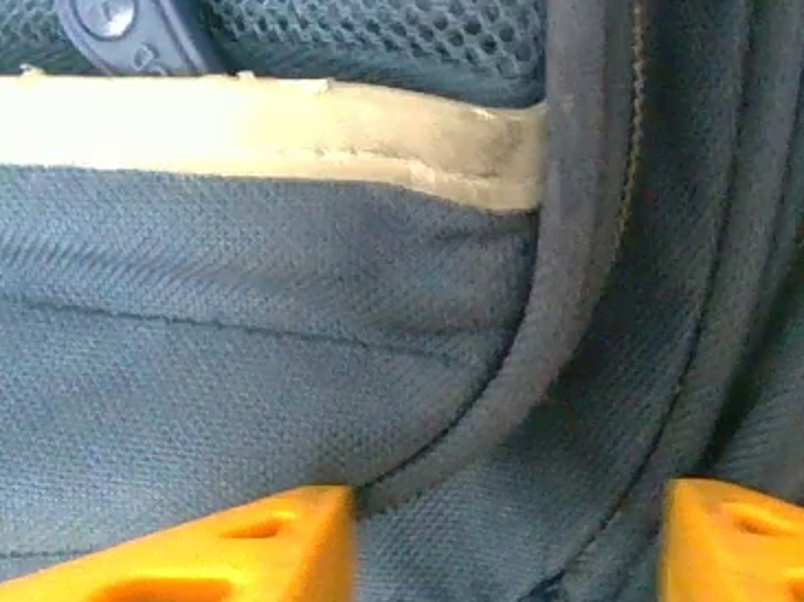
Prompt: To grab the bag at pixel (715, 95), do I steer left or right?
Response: right

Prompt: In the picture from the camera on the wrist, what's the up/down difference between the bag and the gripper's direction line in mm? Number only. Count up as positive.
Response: 46

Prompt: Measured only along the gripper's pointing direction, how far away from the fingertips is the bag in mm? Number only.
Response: 9

